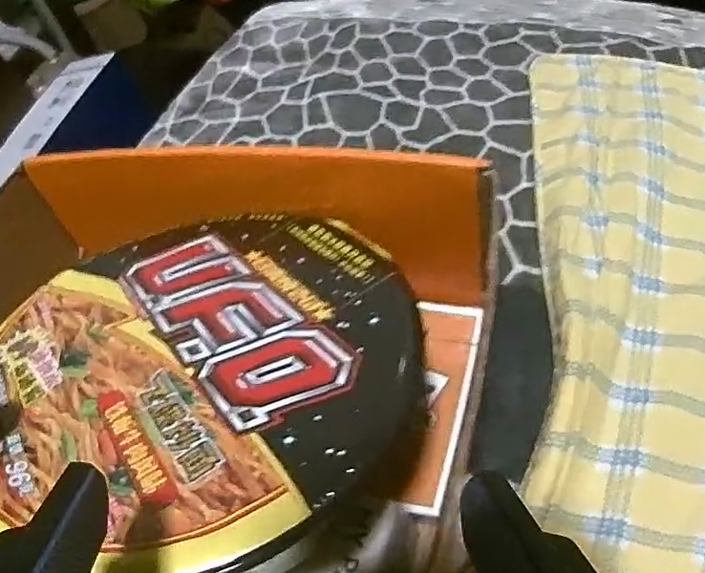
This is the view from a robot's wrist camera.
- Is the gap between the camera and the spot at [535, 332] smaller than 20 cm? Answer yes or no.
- No.
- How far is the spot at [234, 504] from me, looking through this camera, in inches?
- 5.1 in.
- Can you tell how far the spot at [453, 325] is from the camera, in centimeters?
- 23.8 cm.
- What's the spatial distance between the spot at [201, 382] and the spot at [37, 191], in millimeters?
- 183 mm.
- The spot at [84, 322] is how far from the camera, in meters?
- 0.197 m.
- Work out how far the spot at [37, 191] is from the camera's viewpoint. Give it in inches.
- 10.9 in.
